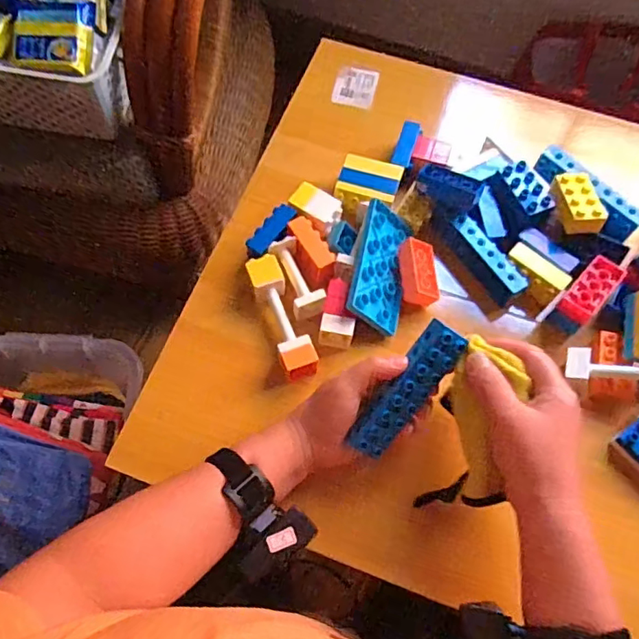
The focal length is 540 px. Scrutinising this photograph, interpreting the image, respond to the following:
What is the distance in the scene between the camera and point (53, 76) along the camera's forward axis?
0.667 m

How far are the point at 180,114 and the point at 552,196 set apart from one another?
0.472 m

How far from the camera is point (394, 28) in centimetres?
126.0

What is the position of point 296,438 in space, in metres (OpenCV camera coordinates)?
(-0.021, 0.104, 0.447)

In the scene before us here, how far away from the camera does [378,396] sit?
0.460 m

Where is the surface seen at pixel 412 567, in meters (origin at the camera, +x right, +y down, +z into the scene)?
(0.081, 0.219, 0.450)

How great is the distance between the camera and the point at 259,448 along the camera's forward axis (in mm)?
437

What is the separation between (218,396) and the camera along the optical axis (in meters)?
0.542

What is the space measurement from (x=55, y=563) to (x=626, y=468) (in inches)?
19.47

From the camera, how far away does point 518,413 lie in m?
0.398

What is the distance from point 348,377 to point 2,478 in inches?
18.55

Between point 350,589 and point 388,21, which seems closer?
point 350,589

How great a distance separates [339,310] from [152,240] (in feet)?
1.452

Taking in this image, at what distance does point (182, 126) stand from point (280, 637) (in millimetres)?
676

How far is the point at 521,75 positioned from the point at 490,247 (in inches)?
31.93

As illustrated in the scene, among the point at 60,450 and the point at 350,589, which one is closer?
the point at 350,589

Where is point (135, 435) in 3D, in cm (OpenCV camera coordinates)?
(-17.9, 11.5, 50.2)

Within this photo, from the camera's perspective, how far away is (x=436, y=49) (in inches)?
50.67

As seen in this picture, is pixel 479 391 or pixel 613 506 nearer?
pixel 479 391

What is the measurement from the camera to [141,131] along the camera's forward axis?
2.521ft

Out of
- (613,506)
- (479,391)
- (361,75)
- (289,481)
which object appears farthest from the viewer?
(361,75)

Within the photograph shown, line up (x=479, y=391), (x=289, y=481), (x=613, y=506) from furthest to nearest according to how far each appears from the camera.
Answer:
(x=613, y=506)
(x=289, y=481)
(x=479, y=391)

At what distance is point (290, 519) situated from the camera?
430 mm
